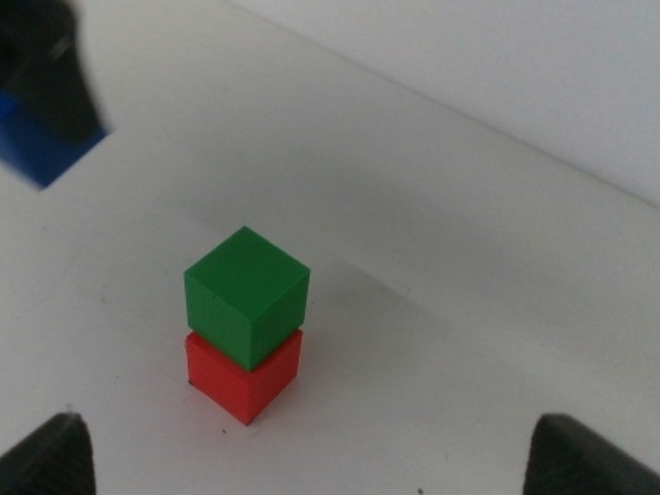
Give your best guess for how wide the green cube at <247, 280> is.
0.068 meters.
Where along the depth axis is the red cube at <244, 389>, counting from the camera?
0.405 meters.
